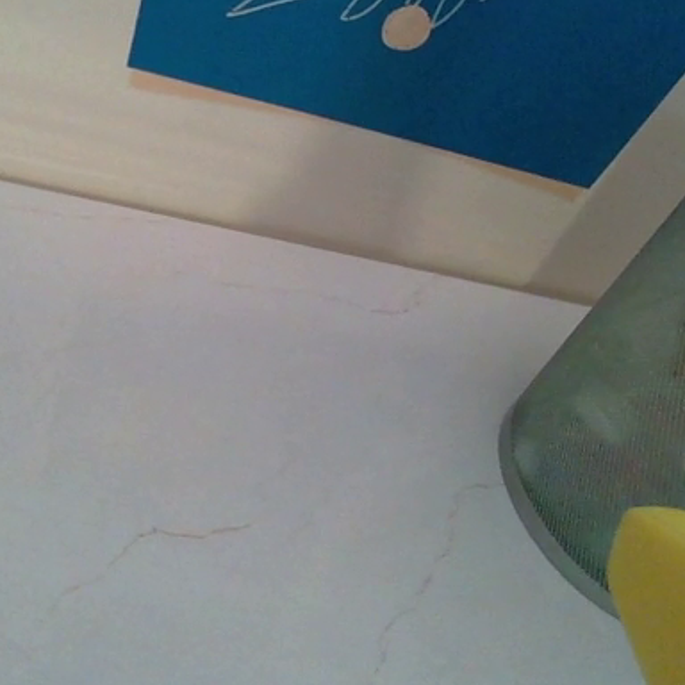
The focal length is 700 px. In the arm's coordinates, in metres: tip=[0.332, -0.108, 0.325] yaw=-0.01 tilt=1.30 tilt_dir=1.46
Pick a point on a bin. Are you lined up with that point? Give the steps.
Bin: at (678, 411)
Going straight down, the gripper lands: below the image
Offset right in the image ~ 0.297 m
Offset up in the image ~ 0.195 m
Image right, in the arm's axes = (cos(yaw), sin(yaw)) = (cos(-0.01), sin(-0.01)) = (1.000, -0.010)
Image up, in the arm's axes = (-sin(yaw), cos(yaw)) = (0.010, 1.000)
Move = offset right * image right + offset up * image up = 0.297 * (1.000, -0.010) + 0.195 * (0.010, 1.000) = (0.299, 0.192) m
Goal = tip + move = (0.332, -0.108) + (0.299, 0.192) = (0.631, 0.084) m
Distance to move = sqrt(0.299**2 + 0.192**2) = 0.355 m
Lined up (within 0.02 m)? 0.355 >= 0.02, so no
